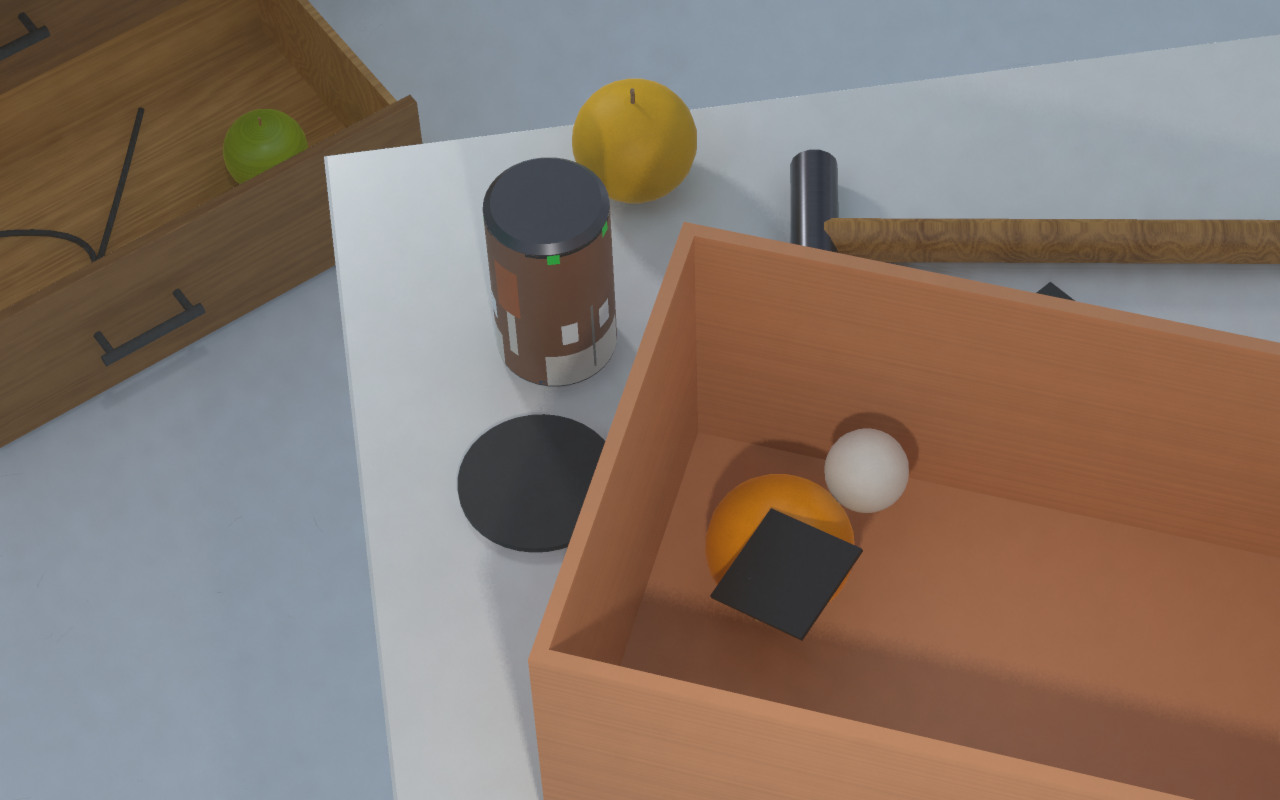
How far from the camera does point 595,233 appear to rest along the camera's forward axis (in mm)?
1529

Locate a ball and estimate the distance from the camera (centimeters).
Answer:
[866,470], 148.4 centimeters

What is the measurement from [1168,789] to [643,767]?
0.27 meters

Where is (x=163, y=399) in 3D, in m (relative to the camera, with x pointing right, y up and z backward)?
(-0.440, 0.000, -2.742)

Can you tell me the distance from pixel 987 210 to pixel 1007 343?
23.9 centimetres

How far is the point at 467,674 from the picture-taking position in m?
1.51

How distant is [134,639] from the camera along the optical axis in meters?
2.59

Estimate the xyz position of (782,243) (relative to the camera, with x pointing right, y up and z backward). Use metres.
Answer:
(0.070, 0.077, -1.456)

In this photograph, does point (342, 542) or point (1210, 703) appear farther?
point (342, 542)

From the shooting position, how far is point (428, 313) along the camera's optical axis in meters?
1.65

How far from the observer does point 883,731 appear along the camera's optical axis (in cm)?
129.5

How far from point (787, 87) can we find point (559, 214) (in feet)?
4.73

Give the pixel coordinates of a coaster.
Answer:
(529, 481)

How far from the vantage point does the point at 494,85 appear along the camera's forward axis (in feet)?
9.71

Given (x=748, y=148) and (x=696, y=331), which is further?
(x=748, y=148)

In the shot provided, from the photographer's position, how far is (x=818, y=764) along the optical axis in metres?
1.32

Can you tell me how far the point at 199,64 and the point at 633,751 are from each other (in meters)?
1.74

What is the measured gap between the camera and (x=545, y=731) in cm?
137.0

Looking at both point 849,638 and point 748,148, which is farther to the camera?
point 748,148
